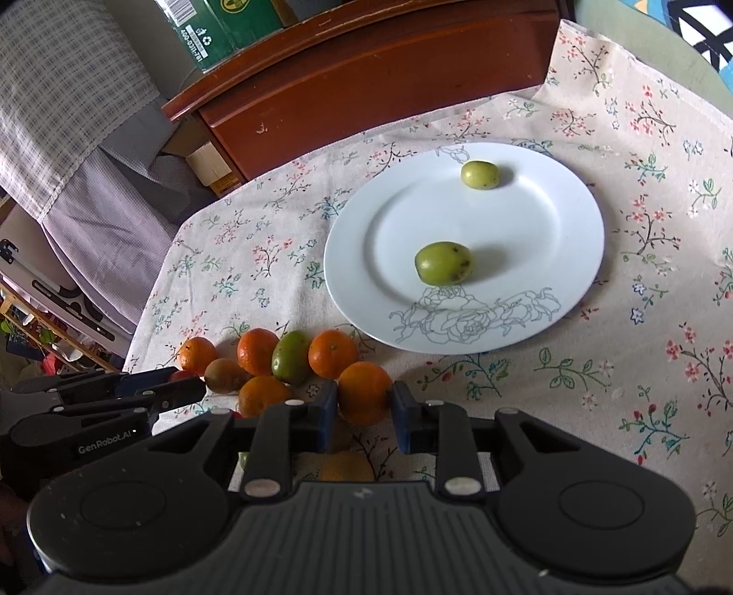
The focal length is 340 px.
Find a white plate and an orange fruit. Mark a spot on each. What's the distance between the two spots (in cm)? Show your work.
White plate: pixel (533, 232), depth ~ 20.7 cm
Orange fruit: pixel (332, 352), depth ~ 19.5 cm
Difference across the image ~ 15.3 cm
Depth difference = 20.7 - 19.5 = 1.2 cm
Distance = sqrt(difference across the image**2 + depth difference**2) = sqrt(15.3**2 + 1.2**2) = 15.3 cm
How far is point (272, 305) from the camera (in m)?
0.274
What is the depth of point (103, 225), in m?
0.479
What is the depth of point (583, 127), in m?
0.246
